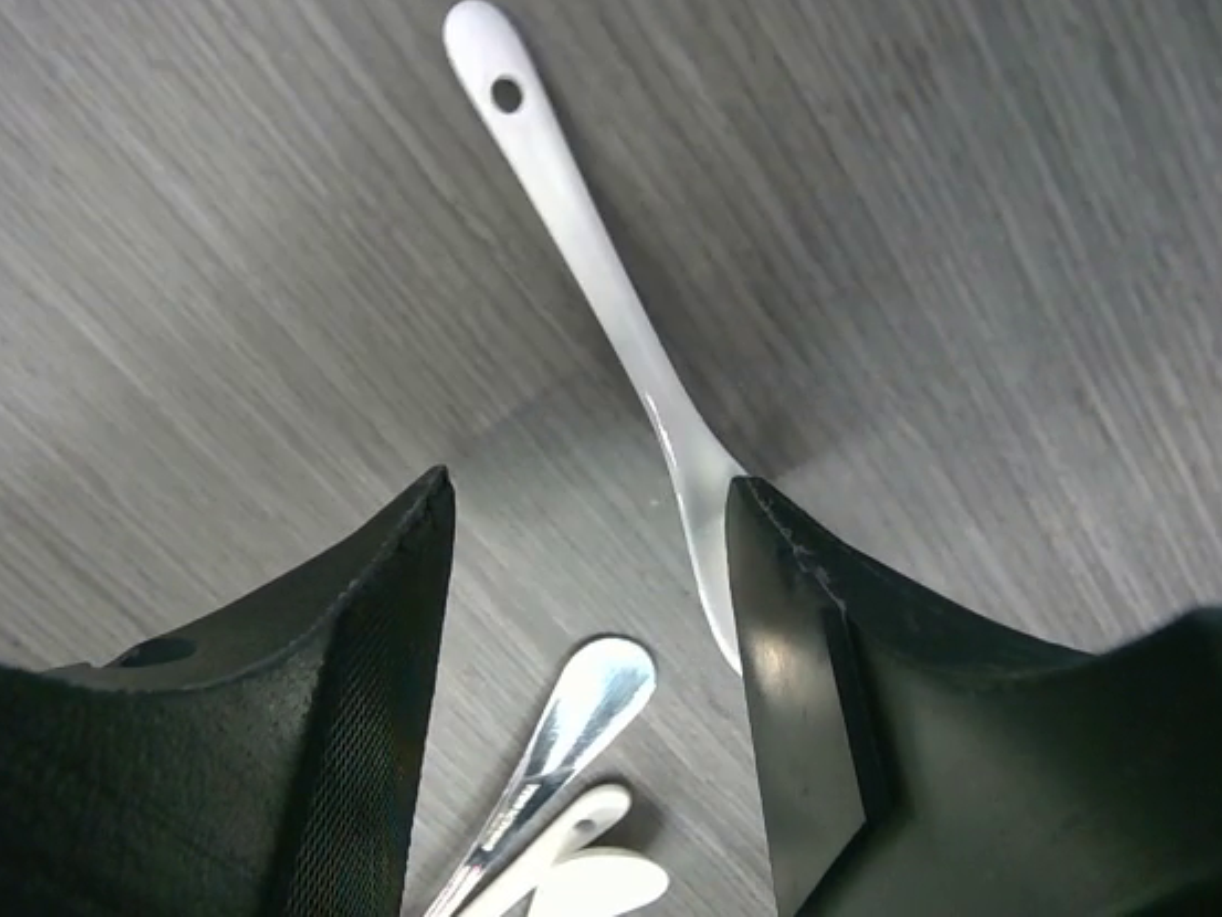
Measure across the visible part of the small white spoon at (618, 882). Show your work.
Actual size ≈ 2.9 cm
Edge pixels: (542, 882), (668, 882)
Size in pixels = 668 - 542 = 126 px
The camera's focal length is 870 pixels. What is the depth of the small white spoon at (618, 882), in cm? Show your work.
Depth = focal length * actual size / size in pixels = 870 * 2.9 / 126 = 20.0 cm
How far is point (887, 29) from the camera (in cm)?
12.3
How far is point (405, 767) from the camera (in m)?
0.110
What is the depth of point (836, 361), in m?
0.145
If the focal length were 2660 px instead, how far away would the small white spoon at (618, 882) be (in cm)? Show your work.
Depth = focal length * actual size / size in pixels = 2660 * 2.9 / 126 = 61.2 cm
